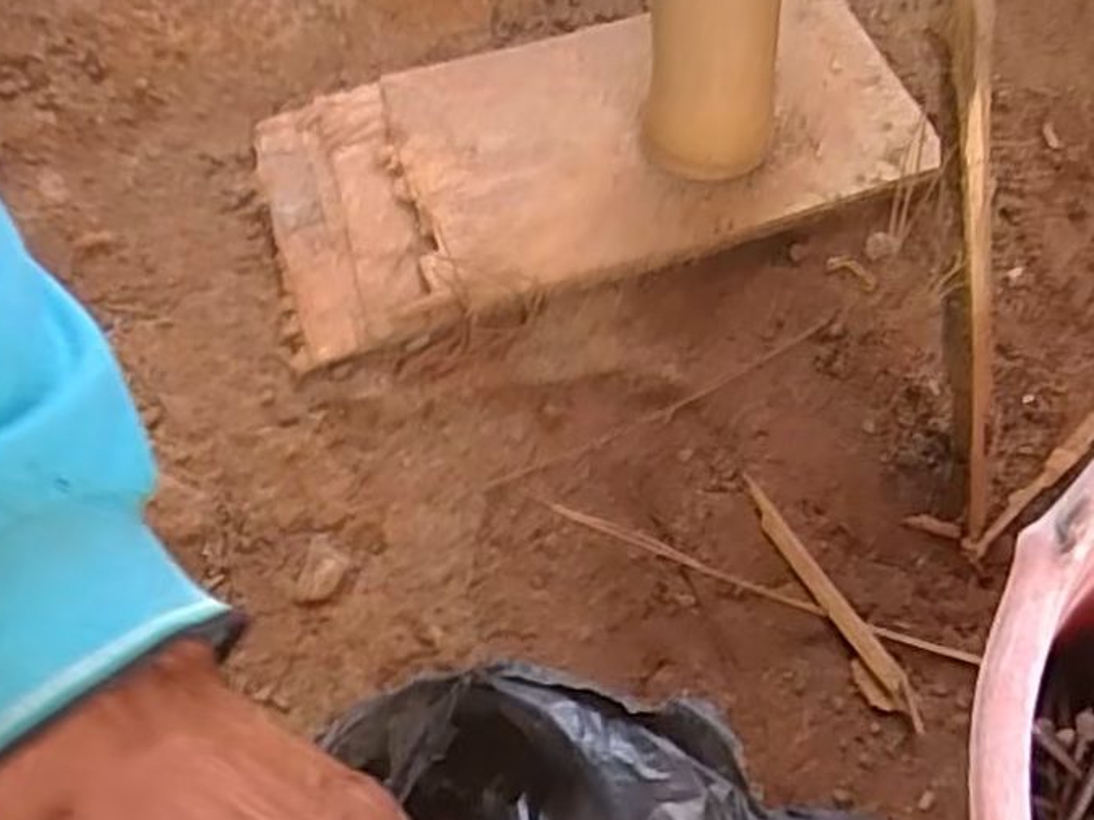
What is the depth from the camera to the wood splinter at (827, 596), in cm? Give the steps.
Edge pixels: (746, 484), (922, 732)
Actual size across the line of sight ≈ 13.1 cm
Size in the image = √((922 - 746)² + (732 - 484)²) = 304 px
Focal length ≈ 1060 px
Depth = focal length × actual size / size in the image = 1060 × 13.1 / 304 = 45.7 cm
